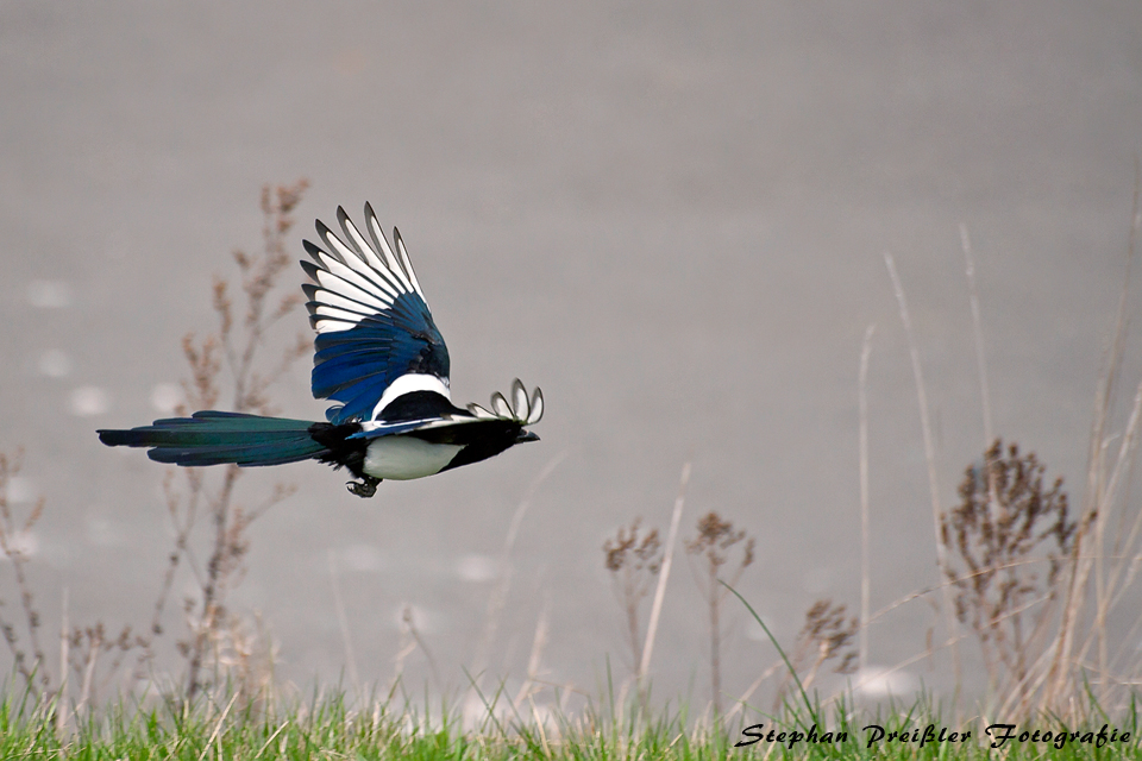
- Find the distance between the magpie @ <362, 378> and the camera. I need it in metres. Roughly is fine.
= 1.8
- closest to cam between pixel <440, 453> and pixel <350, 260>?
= pixel <440, 453>
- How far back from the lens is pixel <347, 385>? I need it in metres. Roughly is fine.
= 1.8
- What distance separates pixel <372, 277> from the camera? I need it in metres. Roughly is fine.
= 1.9
